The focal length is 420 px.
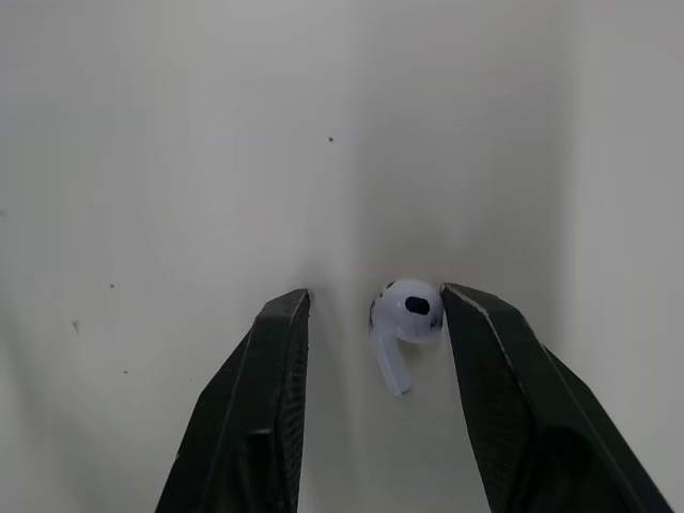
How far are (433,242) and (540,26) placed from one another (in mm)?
53

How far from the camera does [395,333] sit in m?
0.10

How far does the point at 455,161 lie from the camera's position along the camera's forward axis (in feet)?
0.32

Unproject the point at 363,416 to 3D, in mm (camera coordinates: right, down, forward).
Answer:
(5, 39, 104)

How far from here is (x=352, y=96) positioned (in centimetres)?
9.3

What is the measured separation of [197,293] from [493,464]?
0.07 meters

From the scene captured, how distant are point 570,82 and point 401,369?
0.08 metres

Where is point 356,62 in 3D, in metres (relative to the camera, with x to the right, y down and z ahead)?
(0.003, -0.043, 0.092)

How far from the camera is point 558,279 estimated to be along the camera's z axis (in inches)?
4.01

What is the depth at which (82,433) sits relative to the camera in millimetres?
108

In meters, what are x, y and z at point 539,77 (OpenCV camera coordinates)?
(0.044, -0.041, 0.093)

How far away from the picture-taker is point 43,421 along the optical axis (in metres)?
0.11

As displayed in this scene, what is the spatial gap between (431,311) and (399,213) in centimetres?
2.4

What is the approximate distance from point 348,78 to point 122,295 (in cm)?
7.4

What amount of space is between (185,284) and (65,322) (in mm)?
32

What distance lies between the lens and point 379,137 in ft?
0.31

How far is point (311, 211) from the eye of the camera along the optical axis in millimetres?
99

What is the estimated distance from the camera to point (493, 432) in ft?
0.24
